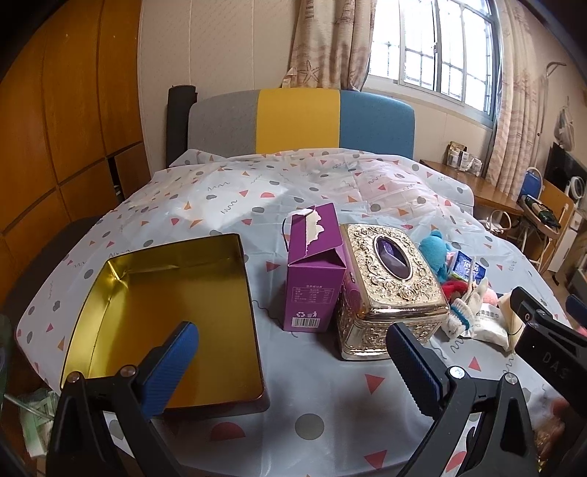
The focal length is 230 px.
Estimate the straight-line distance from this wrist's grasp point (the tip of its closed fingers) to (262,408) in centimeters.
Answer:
14.2

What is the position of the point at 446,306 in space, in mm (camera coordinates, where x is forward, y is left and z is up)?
(204, -173, -56)

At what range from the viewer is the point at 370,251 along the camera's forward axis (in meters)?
0.27

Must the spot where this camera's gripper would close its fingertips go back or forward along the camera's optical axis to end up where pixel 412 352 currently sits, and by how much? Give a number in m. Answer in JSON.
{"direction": "back", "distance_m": 0.052}

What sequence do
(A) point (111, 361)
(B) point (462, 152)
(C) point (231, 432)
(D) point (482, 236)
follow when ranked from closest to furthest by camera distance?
(C) point (231, 432), (A) point (111, 361), (D) point (482, 236), (B) point (462, 152)

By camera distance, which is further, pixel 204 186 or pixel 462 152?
pixel 462 152

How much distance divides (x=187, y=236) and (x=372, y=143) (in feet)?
2.90

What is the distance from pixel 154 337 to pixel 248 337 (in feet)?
0.47

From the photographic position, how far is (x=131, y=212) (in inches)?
23.06

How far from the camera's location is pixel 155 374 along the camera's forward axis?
64mm

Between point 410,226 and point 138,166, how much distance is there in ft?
5.15

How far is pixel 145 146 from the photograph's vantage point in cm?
119.6

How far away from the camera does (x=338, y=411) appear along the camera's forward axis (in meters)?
0.20

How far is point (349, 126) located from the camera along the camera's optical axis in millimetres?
873

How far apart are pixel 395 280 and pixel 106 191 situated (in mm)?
1413

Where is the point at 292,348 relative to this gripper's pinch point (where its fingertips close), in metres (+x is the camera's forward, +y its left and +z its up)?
(0.141, -0.001, -0.082)

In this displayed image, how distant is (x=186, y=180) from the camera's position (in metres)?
0.74

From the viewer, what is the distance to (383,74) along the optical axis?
937 mm

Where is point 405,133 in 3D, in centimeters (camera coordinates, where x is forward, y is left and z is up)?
(86.3, -54.9, 59.4)

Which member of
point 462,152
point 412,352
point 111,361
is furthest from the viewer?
point 462,152

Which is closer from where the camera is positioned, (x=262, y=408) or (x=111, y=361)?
(x=262, y=408)

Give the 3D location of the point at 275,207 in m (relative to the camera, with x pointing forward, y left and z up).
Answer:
(0.567, 0.041, 0.125)

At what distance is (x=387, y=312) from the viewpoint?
0.20m

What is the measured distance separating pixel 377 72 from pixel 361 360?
147.1cm

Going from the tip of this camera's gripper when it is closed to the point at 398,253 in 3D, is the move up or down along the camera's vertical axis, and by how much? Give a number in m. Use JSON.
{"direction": "up", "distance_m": 0.039}

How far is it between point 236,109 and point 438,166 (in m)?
1.15

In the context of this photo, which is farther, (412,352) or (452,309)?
(452,309)
